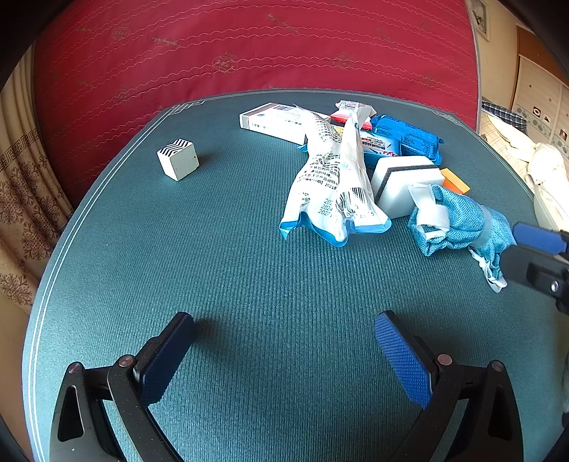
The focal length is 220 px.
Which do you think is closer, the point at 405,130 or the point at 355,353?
the point at 355,353

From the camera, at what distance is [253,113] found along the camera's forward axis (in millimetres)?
246

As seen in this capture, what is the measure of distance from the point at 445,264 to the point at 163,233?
21.9 cm

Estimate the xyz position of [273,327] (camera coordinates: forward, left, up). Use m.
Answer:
(0.113, 0.006, -0.042)

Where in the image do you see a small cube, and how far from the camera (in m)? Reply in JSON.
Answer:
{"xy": [178, 158], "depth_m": 0.180}

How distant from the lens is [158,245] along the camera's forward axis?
0.148 metres

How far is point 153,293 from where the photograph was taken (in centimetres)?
12.4

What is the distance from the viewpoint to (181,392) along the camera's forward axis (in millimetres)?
89

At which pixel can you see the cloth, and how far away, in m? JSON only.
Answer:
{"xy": [459, 220], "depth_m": 0.110}

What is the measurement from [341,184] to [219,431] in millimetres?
150

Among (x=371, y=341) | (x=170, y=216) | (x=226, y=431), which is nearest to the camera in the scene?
(x=226, y=431)

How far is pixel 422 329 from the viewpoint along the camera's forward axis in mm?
107

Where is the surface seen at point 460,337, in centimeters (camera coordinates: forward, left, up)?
(10.0, -11.3, -5.7)

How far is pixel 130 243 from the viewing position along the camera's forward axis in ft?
0.492

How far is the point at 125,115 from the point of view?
42.3 centimetres

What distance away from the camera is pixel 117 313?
0.114 m

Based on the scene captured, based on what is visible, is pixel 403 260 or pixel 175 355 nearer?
pixel 175 355

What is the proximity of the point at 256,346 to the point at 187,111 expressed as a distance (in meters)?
0.449

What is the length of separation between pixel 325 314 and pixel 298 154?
16.8 centimetres
